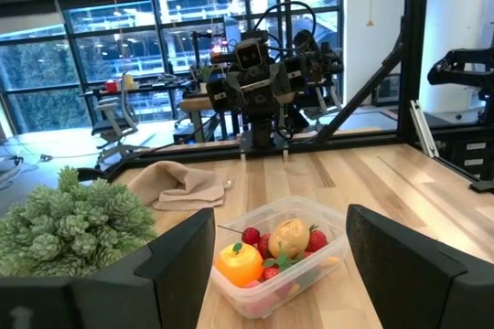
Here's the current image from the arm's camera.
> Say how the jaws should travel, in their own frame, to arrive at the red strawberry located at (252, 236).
left 1 cm, down 14 cm, forward 21 cm
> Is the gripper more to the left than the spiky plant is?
no
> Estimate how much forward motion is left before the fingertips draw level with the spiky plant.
13 cm
